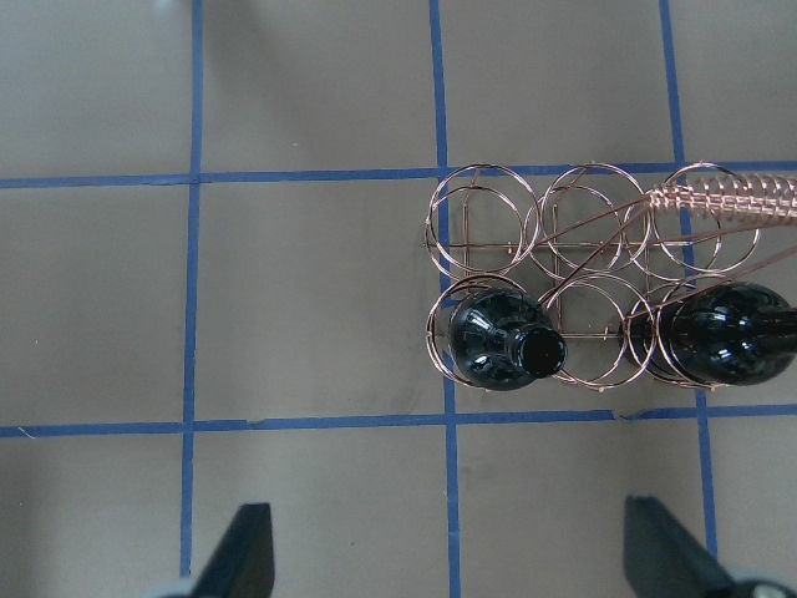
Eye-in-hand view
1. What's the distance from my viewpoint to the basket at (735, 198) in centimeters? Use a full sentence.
The basket at (735, 198) appears at a camera distance of 23.8 cm.
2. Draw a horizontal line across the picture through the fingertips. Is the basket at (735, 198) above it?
Yes.
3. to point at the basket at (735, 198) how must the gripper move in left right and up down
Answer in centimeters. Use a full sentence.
To aim the arm at the basket at (735, 198), jog it 12.5 cm right and 9.0 cm up.
